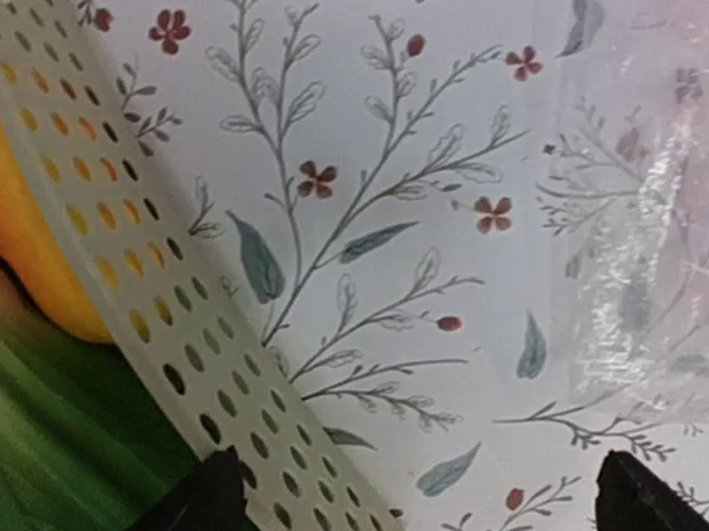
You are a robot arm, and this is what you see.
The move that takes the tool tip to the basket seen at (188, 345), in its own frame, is 6.1 cm left, 0.3 cm up and 3.6 cm forward.
